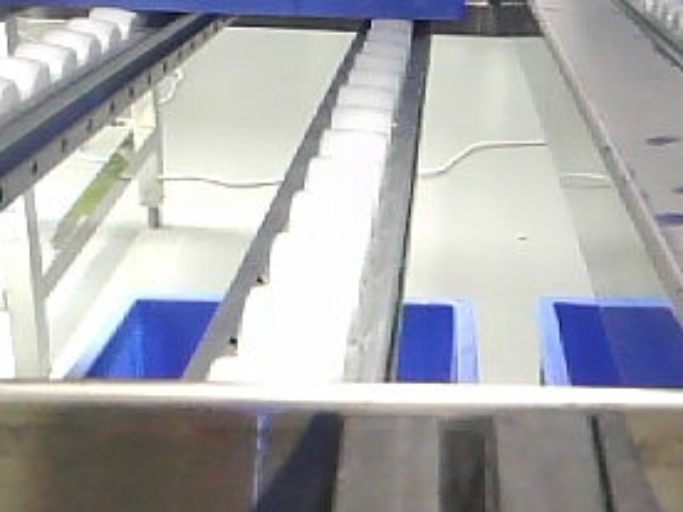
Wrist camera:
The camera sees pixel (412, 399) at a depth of 0.149 m.
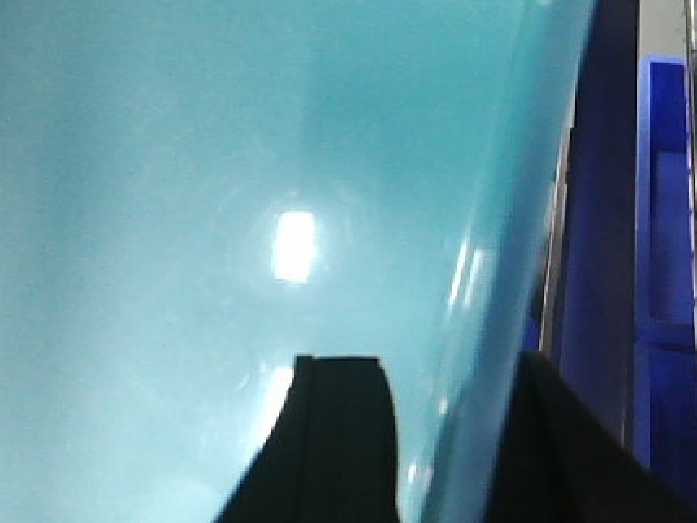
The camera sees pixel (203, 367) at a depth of 0.204 m.
